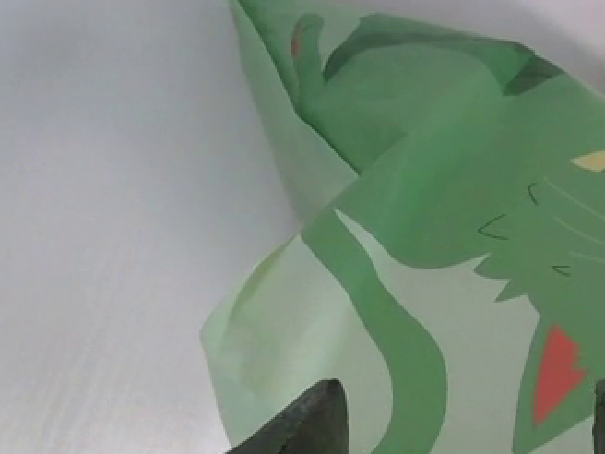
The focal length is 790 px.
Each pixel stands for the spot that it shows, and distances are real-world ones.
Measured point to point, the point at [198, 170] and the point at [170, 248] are one inch apart.
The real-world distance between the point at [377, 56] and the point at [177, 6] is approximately three inches.
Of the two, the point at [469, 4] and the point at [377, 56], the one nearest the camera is the point at [377, 56].
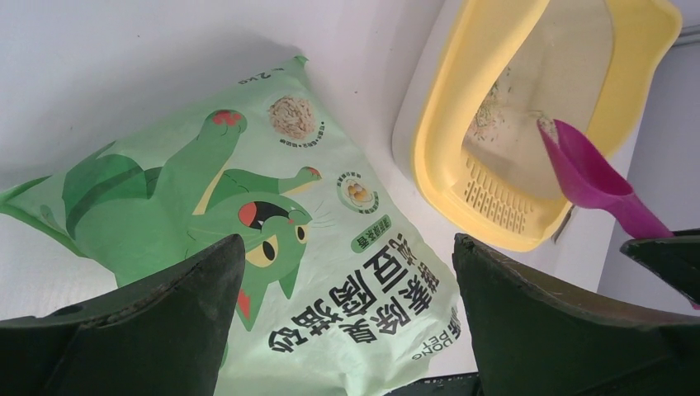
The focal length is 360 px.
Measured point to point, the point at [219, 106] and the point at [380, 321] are eight inches apart.
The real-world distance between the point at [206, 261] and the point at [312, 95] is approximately eight inches.
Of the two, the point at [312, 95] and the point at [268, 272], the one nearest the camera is the point at [268, 272].
